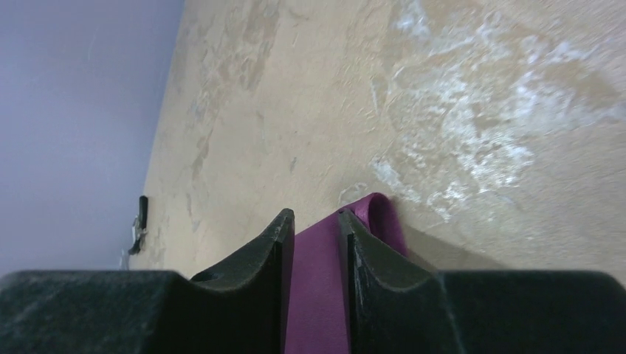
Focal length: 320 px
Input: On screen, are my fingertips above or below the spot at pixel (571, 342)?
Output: above
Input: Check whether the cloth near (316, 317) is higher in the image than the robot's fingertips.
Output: no
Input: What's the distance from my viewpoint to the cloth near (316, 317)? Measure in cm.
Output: 17.2 centimetres
